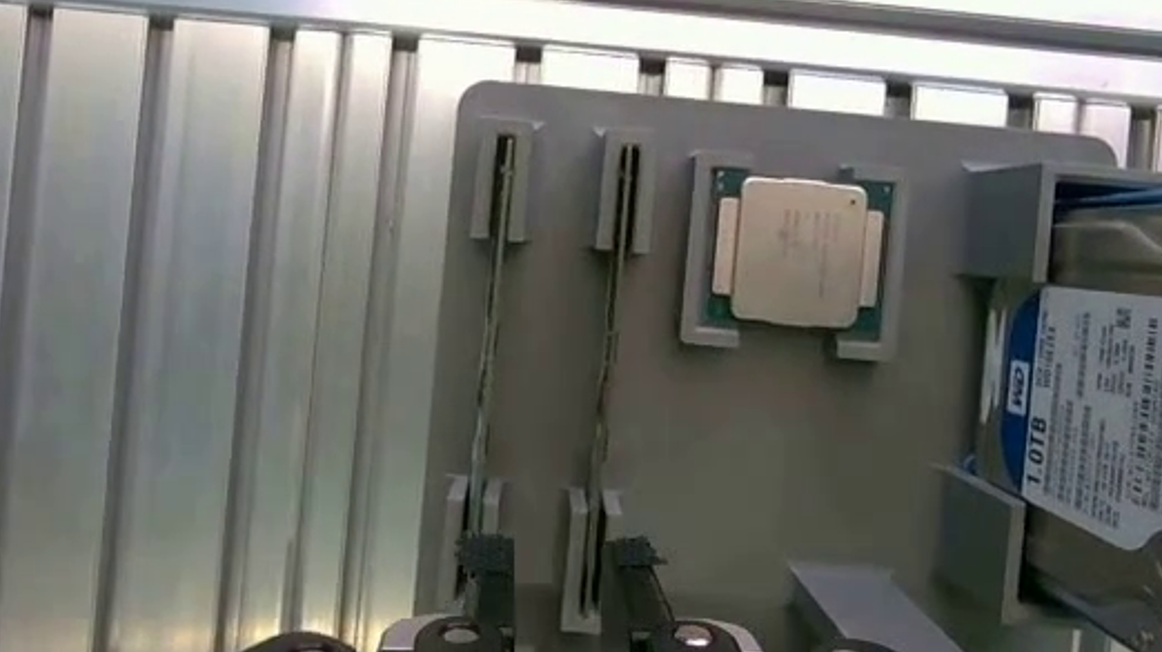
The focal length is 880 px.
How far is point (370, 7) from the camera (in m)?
0.282
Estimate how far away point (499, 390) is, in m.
0.273
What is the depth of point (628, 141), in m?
0.250
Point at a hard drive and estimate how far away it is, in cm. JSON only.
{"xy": [1107, 359], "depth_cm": 21.1}
